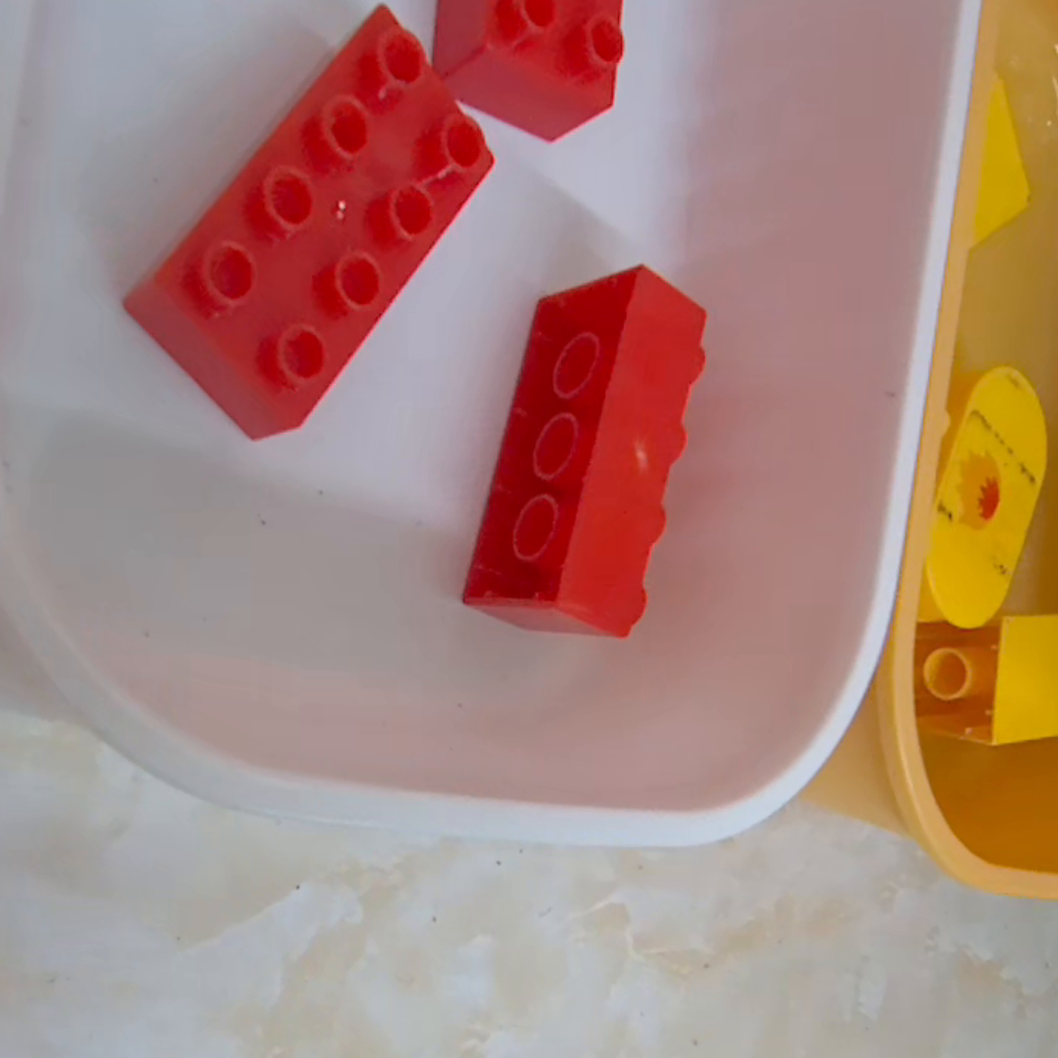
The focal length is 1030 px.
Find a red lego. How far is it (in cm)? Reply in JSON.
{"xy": [268, 292], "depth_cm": 17.0}
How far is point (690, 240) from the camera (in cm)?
23.3
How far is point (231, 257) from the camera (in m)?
0.162
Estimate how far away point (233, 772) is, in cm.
12.4
